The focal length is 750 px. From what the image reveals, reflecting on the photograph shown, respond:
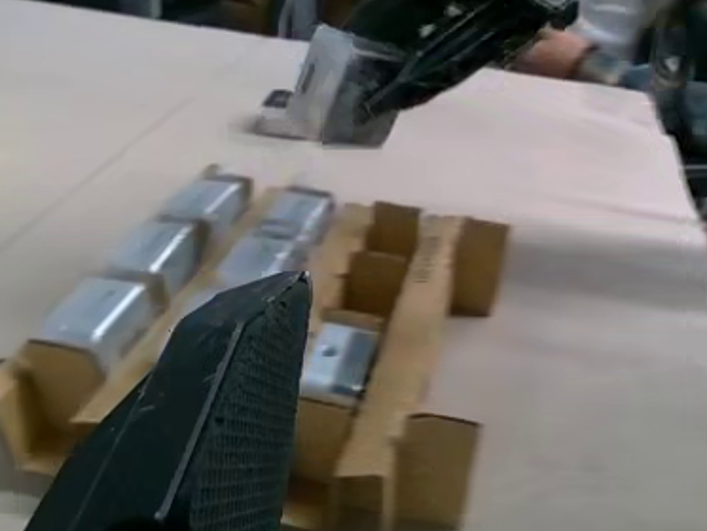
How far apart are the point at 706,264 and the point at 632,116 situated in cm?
28.3

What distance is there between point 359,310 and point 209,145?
234 mm

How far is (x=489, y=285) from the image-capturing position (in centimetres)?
35.9

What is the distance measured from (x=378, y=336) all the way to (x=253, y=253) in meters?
0.06

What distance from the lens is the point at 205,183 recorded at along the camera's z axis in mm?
364

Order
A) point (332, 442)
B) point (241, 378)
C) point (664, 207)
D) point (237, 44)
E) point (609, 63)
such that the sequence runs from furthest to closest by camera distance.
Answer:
point (609, 63) → point (237, 44) → point (664, 207) → point (332, 442) → point (241, 378)

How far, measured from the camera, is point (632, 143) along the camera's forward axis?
1.950 feet

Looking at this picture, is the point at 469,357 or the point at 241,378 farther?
the point at 469,357

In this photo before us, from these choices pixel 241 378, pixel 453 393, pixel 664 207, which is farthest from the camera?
pixel 664 207

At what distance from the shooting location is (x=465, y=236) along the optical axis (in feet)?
1.17

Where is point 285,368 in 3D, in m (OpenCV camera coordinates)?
(-0.008, 0.013, 0.094)

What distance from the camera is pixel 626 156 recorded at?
0.57 metres

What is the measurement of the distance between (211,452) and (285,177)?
1.379 ft

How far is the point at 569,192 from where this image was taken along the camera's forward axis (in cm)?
49.4

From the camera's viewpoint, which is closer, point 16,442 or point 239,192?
point 16,442

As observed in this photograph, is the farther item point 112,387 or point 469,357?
point 469,357

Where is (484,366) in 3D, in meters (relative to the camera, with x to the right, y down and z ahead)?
(0.058, 0.045, 0.330)

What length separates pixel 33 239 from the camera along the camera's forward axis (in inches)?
16.06

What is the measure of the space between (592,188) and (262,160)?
0.741 ft

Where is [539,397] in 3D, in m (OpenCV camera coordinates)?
(0.079, 0.056, 0.313)

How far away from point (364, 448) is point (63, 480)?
0.18 metres

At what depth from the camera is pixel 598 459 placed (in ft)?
0.92

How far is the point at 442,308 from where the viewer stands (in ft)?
1.02
